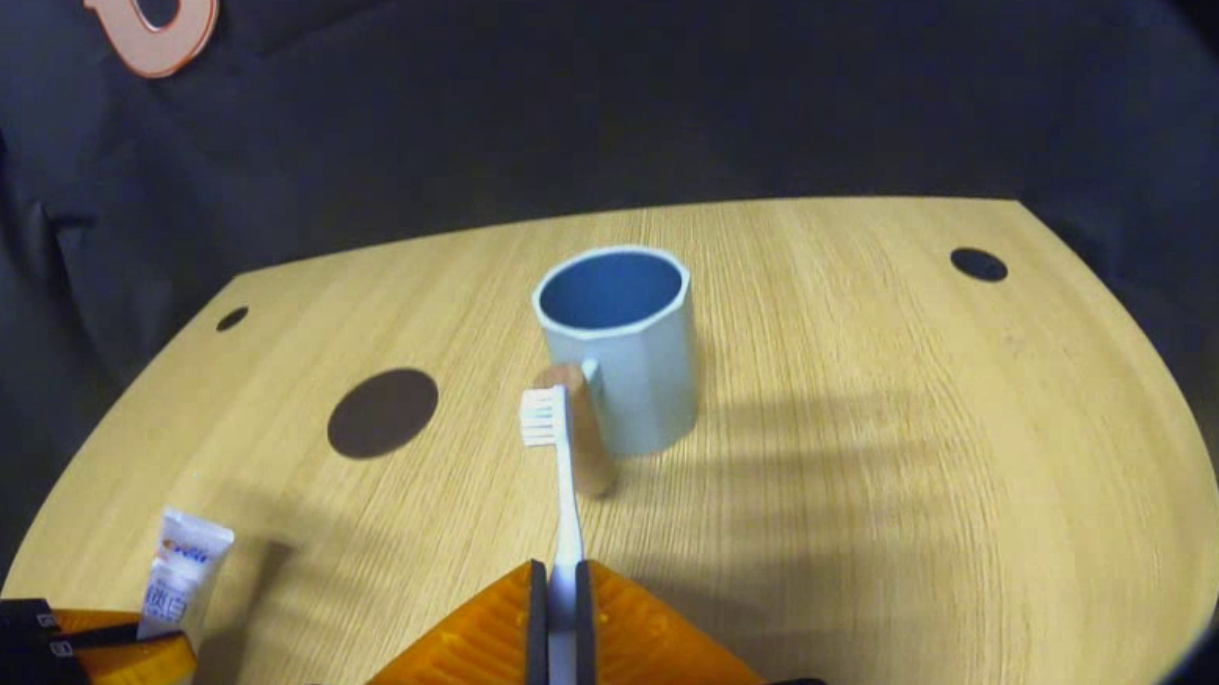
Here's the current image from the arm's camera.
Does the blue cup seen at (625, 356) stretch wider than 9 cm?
no
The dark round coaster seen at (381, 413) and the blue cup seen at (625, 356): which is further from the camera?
dark round coaster
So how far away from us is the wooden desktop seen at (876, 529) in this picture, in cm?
19.5
